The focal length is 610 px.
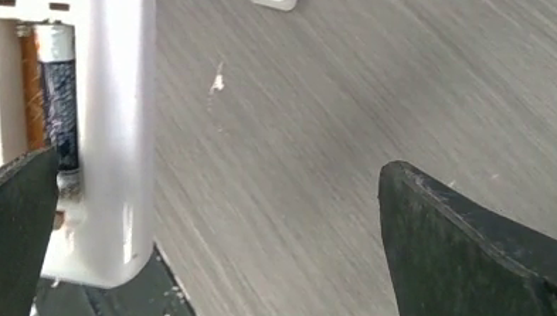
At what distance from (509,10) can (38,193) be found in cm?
31.6

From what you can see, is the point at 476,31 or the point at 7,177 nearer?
the point at 7,177

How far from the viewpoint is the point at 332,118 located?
1.284ft

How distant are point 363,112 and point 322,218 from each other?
7.0 centimetres

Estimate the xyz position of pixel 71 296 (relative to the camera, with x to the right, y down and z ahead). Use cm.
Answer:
(-14.4, 9.6, 42.5)

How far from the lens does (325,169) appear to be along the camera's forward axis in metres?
0.388

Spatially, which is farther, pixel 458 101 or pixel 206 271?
pixel 206 271

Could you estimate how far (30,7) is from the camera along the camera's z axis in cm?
13.5

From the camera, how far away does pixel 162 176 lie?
16.68 inches

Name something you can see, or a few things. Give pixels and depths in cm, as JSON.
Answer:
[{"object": "orange battery", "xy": [31, 88], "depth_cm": 15.0}]

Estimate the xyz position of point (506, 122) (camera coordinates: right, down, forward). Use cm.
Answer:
(12.9, -2.1, 35.8)

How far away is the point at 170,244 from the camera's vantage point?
413 mm

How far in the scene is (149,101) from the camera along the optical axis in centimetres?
14.9

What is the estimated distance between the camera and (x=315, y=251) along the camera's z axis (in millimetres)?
381

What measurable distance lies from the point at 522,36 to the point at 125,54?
0.289 m

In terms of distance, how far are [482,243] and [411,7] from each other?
0.315m

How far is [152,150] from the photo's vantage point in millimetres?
157

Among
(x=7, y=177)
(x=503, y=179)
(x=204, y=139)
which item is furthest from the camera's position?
(x=204, y=139)
